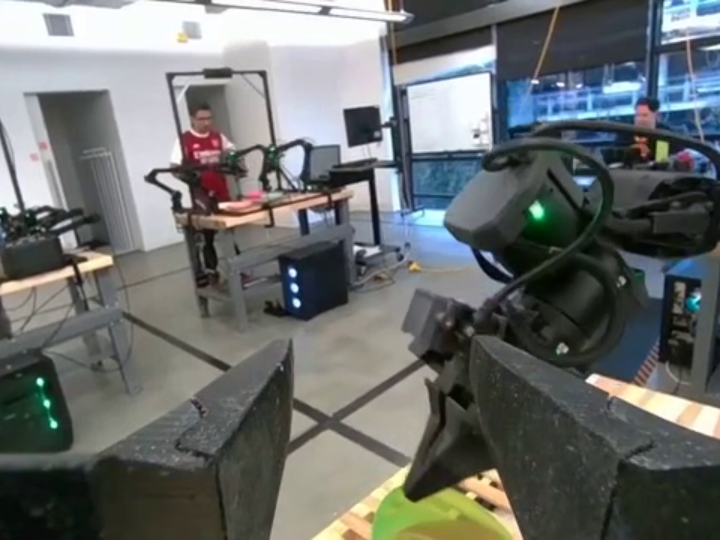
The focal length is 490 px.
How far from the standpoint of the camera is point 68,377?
3.084m

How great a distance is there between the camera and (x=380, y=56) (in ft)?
18.984

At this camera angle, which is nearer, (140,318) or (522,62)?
(140,318)

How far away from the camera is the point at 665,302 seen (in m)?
2.581

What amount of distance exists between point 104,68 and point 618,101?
5.266m

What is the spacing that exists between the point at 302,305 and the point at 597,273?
3324 mm

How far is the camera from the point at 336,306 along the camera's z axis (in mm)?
3838

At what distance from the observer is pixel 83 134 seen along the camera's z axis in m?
5.364

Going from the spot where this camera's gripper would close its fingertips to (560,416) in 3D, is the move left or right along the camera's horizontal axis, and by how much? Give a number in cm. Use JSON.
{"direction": "right", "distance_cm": 2.4}

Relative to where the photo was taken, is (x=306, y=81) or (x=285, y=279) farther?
(x=306, y=81)

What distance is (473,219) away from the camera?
326 millimetres

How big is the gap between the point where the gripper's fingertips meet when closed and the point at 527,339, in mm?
228

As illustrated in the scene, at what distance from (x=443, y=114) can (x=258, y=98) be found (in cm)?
204.9

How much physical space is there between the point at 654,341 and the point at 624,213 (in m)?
3.018

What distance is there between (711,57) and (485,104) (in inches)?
75.05

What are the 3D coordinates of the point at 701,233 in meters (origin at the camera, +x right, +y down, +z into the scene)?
(0.222, -0.024, 0.324)

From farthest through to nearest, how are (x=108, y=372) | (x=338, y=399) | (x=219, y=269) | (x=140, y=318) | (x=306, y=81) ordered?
(x=306, y=81), (x=140, y=318), (x=219, y=269), (x=108, y=372), (x=338, y=399)

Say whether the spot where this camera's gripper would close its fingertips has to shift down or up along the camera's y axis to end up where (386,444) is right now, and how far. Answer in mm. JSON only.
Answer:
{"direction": "down", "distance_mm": 761}

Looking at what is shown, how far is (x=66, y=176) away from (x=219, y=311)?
2925 millimetres

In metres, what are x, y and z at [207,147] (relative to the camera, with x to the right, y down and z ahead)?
(-1.095, -0.875, 3.432)

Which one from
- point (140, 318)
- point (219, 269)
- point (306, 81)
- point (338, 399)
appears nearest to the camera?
point (338, 399)

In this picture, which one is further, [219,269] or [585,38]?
[585,38]

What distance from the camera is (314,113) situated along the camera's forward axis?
5657mm

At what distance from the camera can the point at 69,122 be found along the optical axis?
5.293 metres

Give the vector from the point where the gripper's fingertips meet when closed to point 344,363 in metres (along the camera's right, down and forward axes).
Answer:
(-0.105, 0.548, 2.828)

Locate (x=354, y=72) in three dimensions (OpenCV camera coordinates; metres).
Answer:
(-0.072, -2.330, 5.748)

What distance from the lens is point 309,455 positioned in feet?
7.028
